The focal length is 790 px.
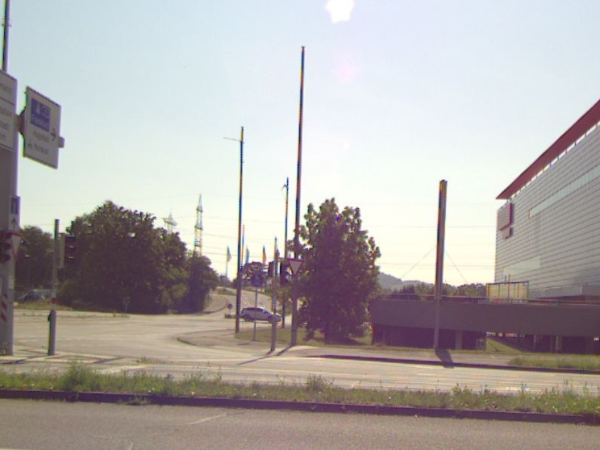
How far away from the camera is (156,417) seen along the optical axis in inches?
354

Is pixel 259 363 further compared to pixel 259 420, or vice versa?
pixel 259 363

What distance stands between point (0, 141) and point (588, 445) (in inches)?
647

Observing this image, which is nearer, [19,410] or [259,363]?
[19,410]

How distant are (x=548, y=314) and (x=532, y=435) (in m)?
29.5

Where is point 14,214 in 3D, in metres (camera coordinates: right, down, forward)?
(-7.34, -0.23, 20.84)

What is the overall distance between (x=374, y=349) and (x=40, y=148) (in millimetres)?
11892

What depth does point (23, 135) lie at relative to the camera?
21.3m

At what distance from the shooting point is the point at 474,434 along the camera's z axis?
8.30 m

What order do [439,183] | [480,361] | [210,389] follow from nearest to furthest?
[210,389], [480,361], [439,183]

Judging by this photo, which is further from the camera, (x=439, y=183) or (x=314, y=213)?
(x=314, y=213)

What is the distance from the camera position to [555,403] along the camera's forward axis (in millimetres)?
9931

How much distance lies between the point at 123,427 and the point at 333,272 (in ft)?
118

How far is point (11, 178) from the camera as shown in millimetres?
20687

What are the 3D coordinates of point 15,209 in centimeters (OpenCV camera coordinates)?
(-731, -37, 2085)

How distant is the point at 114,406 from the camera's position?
9.80 m

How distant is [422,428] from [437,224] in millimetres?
20916

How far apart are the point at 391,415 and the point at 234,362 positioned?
31.2 ft

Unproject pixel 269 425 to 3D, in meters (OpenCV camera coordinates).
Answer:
(-0.33, 2.12, 8.60)

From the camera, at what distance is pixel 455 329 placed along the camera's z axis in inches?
1521

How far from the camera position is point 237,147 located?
154 ft

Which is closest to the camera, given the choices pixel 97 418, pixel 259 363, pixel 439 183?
pixel 97 418

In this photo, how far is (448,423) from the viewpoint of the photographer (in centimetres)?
898
